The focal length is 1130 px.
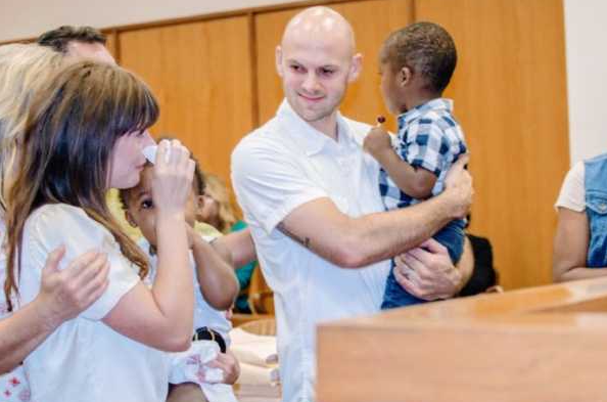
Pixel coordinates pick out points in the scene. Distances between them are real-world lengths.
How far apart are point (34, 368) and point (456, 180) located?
1.18 metres

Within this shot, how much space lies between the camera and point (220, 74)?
750 centimetres

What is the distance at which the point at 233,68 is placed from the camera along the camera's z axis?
743cm

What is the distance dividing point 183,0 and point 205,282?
17.0ft

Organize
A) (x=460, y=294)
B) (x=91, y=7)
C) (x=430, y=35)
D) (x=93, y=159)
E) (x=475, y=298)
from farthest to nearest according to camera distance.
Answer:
(x=91, y=7)
(x=460, y=294)
(x=430, y=35)
(x=93, y=159)
(x=475, y=298)

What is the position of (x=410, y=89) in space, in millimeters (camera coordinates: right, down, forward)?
(283, -295, 2997)

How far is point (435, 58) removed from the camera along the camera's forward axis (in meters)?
2.96

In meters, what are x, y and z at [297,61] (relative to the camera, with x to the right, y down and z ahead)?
(-0.01, -0.32, 2.62)

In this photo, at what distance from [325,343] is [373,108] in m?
5.91

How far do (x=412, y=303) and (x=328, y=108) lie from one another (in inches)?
19.2

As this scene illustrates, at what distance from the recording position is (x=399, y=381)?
94cm

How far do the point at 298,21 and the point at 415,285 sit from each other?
26.5 inches

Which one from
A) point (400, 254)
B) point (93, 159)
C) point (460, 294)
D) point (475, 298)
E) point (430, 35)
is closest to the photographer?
point (475, 298)

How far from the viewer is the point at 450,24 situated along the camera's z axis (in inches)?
258

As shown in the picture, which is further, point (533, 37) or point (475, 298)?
point (533, 37)

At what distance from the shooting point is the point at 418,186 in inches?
106

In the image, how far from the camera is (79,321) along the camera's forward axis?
1.87 metres

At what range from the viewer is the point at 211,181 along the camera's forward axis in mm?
6441

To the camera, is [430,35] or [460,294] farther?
[460,294]

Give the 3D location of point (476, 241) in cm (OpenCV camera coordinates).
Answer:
(82, 19, 541)

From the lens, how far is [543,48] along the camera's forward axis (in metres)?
6.28

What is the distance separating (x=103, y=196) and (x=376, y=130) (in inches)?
36.8

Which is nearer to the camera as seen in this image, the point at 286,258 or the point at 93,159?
the point at 93,159
